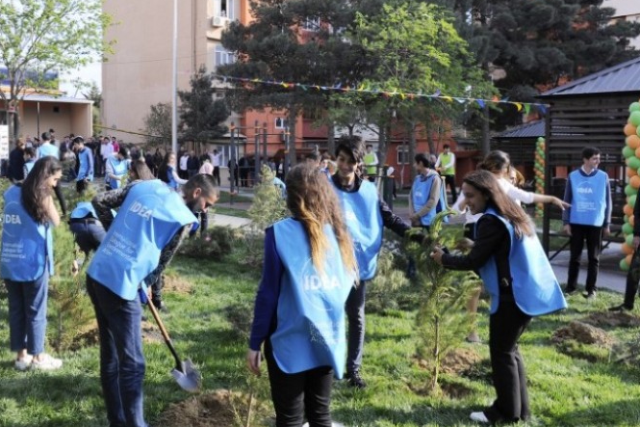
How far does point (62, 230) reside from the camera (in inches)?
237

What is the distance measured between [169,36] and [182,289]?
99.0 feet

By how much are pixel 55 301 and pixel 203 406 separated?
78.4 inches

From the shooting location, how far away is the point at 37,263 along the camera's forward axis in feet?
16.6

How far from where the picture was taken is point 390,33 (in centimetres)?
2065

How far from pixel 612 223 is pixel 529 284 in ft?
26.5

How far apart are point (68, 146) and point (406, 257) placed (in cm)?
1851

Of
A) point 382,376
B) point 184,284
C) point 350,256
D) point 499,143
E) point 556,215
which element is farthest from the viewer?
point 499,143

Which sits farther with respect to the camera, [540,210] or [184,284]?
[540,210]

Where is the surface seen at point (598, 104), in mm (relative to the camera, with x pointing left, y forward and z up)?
(-4439, 11060, 1751)

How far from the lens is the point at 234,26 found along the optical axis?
28557mm

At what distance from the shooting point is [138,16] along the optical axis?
124 ft

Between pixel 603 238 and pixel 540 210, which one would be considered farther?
pixel 540 210

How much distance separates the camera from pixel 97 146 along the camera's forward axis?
1048 inches

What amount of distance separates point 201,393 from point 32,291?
1556 millimetres

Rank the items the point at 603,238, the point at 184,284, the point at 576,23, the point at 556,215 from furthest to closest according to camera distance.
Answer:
the point at 576,23
the point at 556,215
the point at 603,238
the point at 184,284

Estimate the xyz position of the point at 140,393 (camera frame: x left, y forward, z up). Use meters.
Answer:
(1.04, 3.93, -1.04)

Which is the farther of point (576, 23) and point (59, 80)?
point (576, 23)

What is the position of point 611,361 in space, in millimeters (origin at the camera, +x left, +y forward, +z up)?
(-2551, 6207, -1293)

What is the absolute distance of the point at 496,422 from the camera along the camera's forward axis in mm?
4701

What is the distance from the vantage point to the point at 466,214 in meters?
6.48

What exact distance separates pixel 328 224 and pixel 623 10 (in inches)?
1754

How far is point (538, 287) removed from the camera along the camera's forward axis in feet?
14.3
